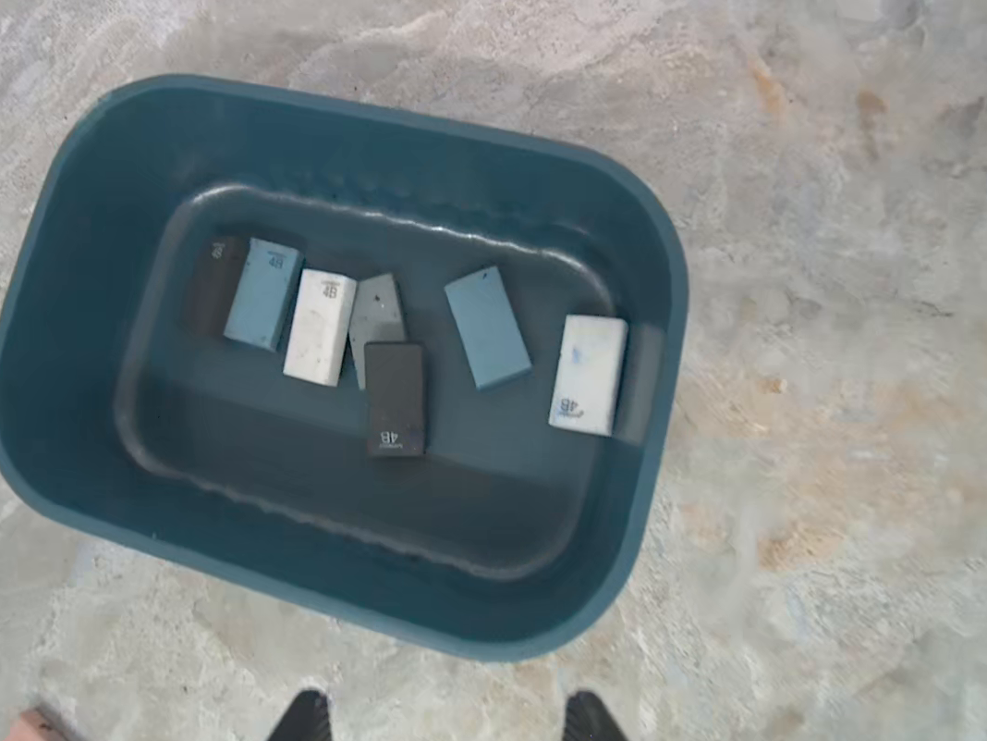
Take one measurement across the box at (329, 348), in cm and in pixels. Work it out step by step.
Real span ~ 24.5 cm
Edge pixels: (17, 261), (665, 442)
Apparent span = sqrt((665 - 17)**2 + (442 - 261)**2) = 673 px
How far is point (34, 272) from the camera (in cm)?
24.2
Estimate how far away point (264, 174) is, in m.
0.29
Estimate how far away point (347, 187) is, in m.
0.28
